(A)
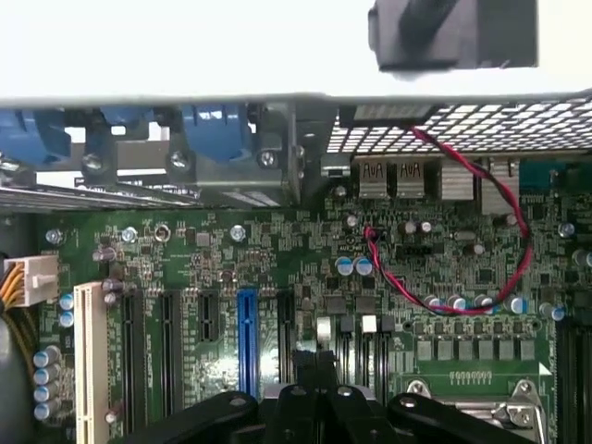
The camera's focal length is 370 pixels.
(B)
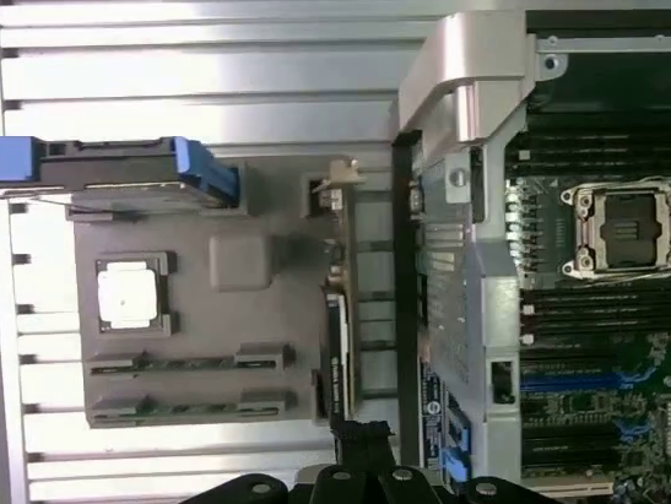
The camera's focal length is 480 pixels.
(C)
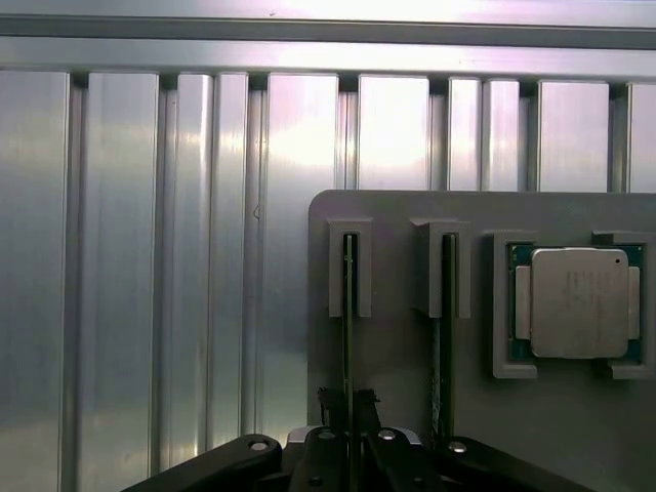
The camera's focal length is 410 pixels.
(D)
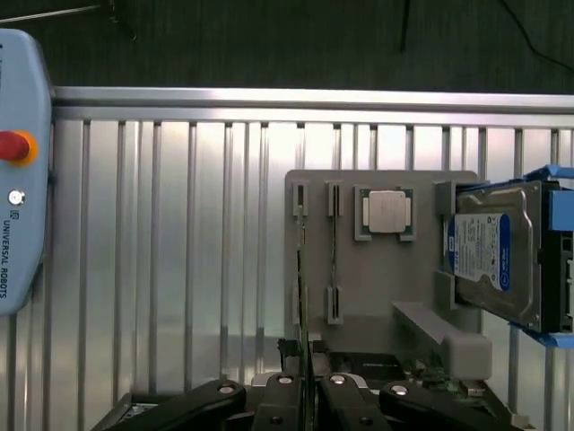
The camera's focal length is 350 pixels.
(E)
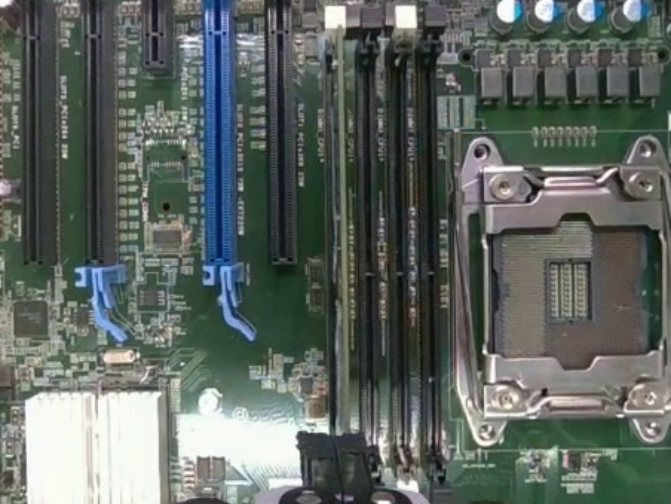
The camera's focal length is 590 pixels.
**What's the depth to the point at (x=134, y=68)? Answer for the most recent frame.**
195 millimeters.

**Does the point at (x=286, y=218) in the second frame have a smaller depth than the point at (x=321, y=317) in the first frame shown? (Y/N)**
N.

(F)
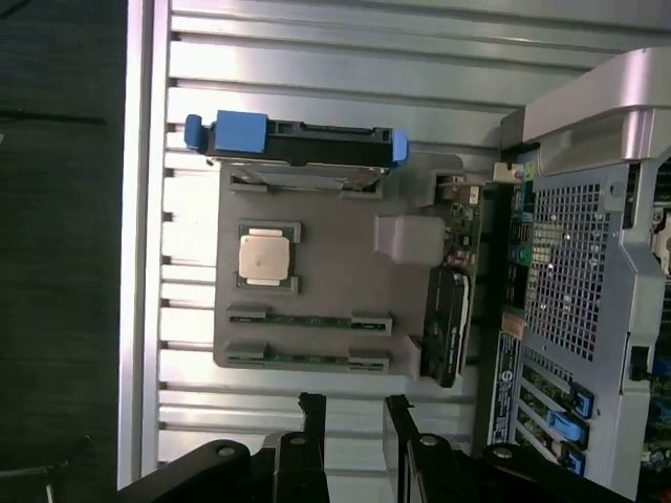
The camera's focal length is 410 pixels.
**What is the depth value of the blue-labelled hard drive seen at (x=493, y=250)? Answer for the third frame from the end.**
277 millimeters.

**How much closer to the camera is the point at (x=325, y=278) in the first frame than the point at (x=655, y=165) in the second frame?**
178 millimeters.

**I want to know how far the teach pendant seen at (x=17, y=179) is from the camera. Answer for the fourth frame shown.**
357 millimeters.

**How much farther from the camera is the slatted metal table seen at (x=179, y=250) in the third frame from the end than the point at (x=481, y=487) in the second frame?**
287 millimeters.

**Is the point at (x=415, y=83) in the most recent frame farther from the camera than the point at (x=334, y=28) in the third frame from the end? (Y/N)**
N.

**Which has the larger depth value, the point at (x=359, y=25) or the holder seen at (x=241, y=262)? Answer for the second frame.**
The point at (x=359, y=25).

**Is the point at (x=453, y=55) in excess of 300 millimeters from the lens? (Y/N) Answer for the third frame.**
N.

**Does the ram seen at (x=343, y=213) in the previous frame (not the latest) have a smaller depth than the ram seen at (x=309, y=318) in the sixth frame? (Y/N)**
Y.

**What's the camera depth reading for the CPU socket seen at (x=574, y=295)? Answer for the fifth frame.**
199 millimeters.

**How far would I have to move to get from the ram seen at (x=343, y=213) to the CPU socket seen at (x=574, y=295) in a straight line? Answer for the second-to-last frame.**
82 millimeters.

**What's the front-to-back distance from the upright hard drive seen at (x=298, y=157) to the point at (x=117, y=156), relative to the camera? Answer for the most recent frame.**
953 millimeters.

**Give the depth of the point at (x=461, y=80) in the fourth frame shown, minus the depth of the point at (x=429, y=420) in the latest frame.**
822 millimeters.

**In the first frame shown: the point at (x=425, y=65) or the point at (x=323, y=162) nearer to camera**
The point at (x=425, y=65).

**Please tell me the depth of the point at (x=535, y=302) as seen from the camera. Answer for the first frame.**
188 millimeters.

